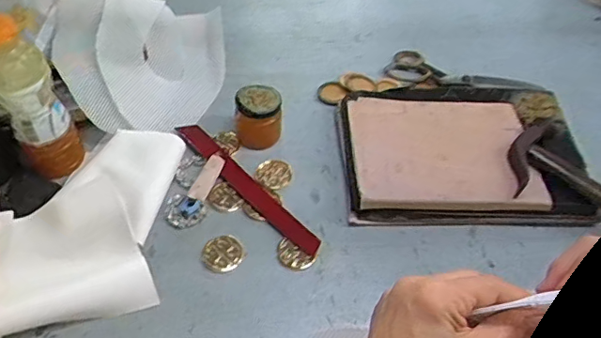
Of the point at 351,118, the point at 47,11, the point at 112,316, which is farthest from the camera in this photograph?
the point at 47,11

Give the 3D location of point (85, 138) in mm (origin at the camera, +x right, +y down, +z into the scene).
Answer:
(-277, -39, 676)

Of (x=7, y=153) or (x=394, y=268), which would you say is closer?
(x=394, y=268)

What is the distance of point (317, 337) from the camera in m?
0.531

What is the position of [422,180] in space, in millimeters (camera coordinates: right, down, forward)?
(142, 14, 612)

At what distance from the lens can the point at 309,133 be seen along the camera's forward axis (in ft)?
2.304

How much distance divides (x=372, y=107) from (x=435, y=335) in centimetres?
41.6

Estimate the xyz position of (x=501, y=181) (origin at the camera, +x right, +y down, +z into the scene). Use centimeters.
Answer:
(23.4, 1.5, 60.8)

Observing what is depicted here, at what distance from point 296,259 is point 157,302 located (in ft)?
0.507

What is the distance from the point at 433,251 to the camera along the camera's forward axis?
1.957ft

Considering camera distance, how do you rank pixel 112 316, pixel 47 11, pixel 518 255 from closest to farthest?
pixel 112 316, pixel 518 255, pixel 47 11

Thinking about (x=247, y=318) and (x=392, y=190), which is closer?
(x=247, y=318)

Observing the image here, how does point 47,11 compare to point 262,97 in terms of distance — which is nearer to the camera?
point 262,97

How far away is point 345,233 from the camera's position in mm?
607

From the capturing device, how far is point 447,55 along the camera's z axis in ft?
2.622

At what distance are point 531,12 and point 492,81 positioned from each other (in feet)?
0.764

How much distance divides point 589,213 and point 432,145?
7.61 inches

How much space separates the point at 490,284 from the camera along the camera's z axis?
1.087 feet

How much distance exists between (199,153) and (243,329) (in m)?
0.243

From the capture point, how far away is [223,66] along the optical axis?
784 millimetres

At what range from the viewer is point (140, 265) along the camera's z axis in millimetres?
547

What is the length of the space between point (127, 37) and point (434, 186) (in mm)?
470

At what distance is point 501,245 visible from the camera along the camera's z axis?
0.607 metres
